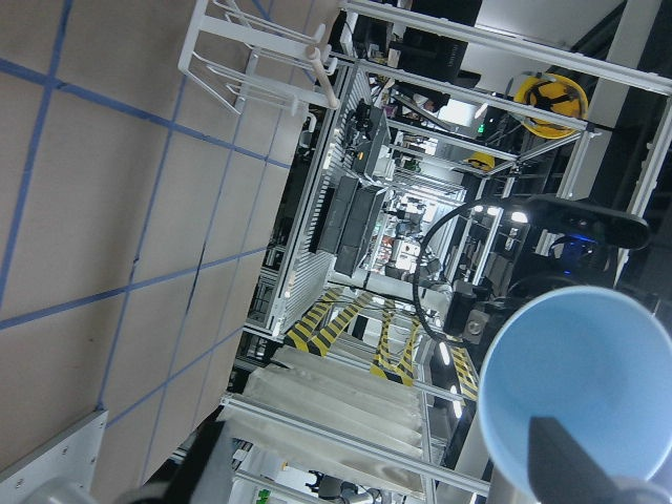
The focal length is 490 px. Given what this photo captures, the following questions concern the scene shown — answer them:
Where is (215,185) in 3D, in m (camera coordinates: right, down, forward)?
(-0.229, -0.128, 0.905)

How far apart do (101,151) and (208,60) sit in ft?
0.732

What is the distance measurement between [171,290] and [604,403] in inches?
29.30

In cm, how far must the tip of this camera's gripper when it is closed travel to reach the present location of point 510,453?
11.3

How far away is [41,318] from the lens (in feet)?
1.769

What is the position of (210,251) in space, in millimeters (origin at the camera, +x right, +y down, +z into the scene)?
(-260, -5, 985)

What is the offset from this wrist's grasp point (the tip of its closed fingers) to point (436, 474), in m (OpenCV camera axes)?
(0.287, 0.620, 1.338)

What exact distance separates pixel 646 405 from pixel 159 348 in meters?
0.805

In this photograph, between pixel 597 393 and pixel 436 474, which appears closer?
pixel 597 393

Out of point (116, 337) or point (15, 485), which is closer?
point (15, 485)

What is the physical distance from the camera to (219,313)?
116.4cm

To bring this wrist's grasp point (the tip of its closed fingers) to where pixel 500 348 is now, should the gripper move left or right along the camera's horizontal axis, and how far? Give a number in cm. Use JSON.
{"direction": "right", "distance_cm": 7.7}

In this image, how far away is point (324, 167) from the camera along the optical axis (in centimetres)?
190.6

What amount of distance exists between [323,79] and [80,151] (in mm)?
349

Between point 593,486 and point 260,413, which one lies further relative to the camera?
point 260,413

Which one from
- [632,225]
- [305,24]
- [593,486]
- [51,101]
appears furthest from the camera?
[305,24]

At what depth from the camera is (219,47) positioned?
29.28 inches

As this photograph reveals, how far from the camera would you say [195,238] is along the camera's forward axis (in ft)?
2.918

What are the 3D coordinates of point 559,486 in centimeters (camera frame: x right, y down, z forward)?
(5.6, 6.0, 12.5)

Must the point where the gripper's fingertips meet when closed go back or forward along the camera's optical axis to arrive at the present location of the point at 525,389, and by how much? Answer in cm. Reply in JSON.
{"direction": "forward", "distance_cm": 10.8}

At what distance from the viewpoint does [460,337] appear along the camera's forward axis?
12.10 inches

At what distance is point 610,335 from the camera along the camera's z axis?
256 mm

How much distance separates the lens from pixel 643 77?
121.3cm

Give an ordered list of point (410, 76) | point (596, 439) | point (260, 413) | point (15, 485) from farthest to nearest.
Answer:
1. point (410, 76)
2. point (260, 413)
3. point (15, 485)
4. point (596, 439)

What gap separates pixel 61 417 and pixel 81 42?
18.41 inches

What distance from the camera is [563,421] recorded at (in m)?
0.257

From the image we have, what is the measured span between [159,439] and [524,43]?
50.88 inches
